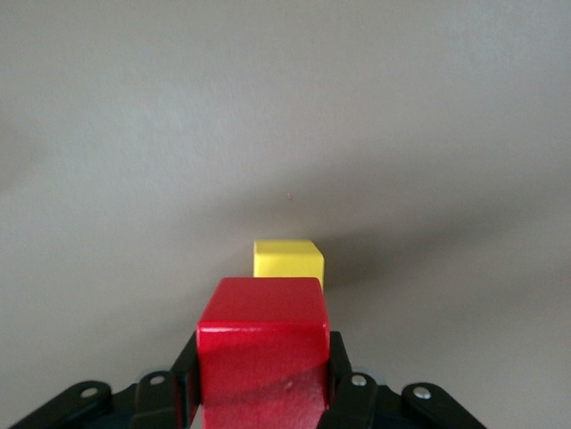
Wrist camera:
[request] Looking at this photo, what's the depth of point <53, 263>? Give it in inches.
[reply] It's roughly 10.9 inches from the lens.
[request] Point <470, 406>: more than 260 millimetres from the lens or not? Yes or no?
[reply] yes
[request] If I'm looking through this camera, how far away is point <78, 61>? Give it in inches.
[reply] 10.1 inches from the camera.
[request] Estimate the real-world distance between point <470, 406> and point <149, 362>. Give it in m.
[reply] Looks like 0.311 metres.
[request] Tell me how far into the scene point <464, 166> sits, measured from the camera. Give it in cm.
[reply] I'd estimate 30.0 centimetres.
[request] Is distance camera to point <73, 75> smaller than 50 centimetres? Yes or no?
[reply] yes
